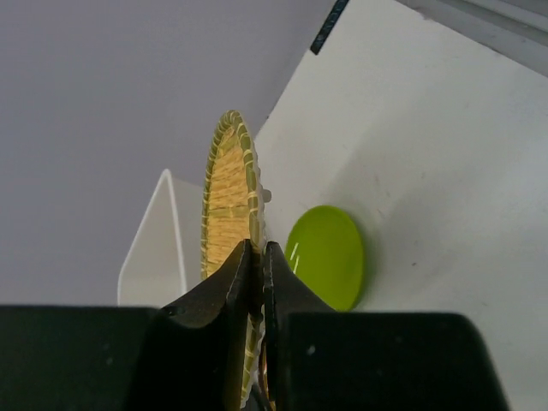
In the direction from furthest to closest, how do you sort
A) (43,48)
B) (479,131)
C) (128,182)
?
1. (128,182)
2. (43,48)
3. (479,131)

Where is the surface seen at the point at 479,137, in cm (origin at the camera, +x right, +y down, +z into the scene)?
(18.9, -6.8, 30.7)

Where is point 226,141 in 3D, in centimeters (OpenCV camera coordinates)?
(-3.2, -4.6, 22.2)

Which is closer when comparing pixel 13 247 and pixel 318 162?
pixel 318 162

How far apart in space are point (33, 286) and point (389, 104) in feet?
2.85

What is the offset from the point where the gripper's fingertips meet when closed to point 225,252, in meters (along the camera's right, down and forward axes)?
(-0.026, 0.011, 0.075)

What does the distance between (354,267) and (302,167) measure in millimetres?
194

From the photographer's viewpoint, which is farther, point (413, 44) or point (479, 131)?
point (413, 44)

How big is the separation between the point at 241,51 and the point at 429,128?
352 millimetres

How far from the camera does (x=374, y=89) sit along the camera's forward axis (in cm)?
42.6

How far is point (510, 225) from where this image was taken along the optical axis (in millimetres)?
274

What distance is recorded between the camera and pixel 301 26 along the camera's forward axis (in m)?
0.56

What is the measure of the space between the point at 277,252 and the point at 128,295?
0.67m

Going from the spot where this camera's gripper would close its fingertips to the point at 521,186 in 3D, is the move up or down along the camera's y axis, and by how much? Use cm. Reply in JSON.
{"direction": "up", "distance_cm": 3.7}

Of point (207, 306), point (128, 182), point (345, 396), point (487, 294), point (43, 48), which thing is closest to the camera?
point (345, 396)

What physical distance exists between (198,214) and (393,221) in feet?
0.90

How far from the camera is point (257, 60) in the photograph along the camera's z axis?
579 millimetres

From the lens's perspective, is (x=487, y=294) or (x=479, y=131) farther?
(x=479, y=131)

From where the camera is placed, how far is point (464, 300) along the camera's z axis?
0.964ft

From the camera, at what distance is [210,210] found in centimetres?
25.4

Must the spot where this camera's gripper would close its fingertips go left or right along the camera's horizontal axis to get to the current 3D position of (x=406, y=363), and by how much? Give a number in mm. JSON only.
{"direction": "right", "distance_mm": 18}

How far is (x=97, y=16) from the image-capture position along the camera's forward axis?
0.46 metres

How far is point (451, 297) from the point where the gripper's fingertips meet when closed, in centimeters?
23.7

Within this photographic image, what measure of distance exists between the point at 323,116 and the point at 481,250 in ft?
0.97

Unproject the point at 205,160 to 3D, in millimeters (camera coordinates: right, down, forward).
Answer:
(-141, -104, 694)

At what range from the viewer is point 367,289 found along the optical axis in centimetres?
38.4

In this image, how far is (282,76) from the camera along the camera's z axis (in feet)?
2.00
